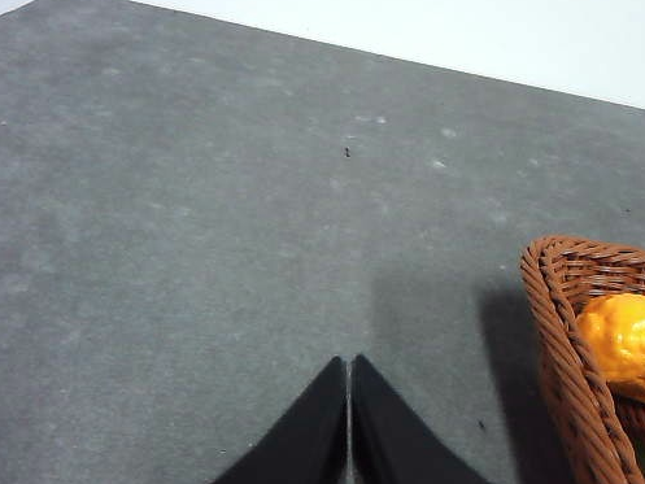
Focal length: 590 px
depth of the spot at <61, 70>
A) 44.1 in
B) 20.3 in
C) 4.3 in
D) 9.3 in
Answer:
B
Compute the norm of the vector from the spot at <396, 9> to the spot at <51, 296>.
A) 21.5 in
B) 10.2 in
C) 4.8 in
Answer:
A
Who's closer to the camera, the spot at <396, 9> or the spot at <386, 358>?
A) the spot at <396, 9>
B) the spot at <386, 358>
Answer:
B
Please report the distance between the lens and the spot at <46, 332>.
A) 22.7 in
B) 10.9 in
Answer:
B
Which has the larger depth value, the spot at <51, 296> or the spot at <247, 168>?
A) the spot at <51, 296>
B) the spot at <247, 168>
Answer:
B
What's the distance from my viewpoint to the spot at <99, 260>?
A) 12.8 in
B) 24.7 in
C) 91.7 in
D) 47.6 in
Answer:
A
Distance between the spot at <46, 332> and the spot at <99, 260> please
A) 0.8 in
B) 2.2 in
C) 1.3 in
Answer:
B
